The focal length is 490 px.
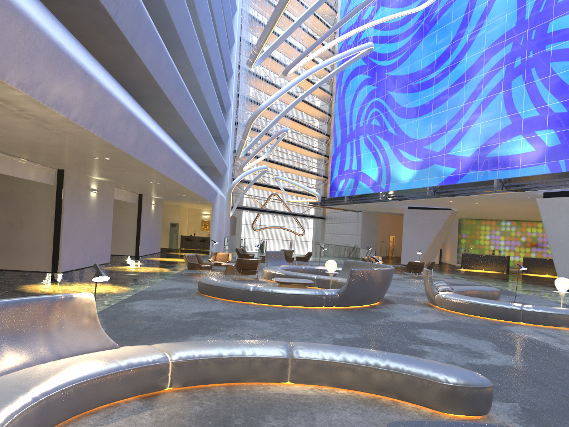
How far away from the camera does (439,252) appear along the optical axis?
3941 cm

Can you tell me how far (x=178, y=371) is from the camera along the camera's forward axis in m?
5.20

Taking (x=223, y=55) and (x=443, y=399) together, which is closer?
(x=443, y=399)

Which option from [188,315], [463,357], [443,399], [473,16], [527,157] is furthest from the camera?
[473,16]

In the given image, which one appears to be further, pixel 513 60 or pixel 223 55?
pixel 223 55

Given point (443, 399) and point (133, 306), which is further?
point (133, 306)

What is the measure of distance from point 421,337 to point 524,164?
17.0 m

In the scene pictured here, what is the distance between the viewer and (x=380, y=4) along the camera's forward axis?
36261 millimetres

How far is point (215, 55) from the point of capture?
27.8m

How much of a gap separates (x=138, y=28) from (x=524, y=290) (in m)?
17.2

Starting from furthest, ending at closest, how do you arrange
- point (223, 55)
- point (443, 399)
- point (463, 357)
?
point (223, 55) > point (463, 357) > point (443, 399)

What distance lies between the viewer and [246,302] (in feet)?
39.4

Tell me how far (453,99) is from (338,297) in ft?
66.2

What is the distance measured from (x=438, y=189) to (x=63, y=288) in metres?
19.7

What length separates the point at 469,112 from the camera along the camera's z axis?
26554 millimetres

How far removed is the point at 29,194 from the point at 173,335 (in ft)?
36.2

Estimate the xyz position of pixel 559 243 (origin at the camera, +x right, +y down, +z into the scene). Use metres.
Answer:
(11.78, 0.58, 21.12)

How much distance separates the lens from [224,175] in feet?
131

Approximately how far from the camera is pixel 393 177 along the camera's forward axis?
33.3 meters

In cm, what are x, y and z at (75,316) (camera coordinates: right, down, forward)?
(-218, 90, 512)

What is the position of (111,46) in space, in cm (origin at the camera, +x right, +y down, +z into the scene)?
(-491, -519, 1396)

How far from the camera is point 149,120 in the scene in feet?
43.7

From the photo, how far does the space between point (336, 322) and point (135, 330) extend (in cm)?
401
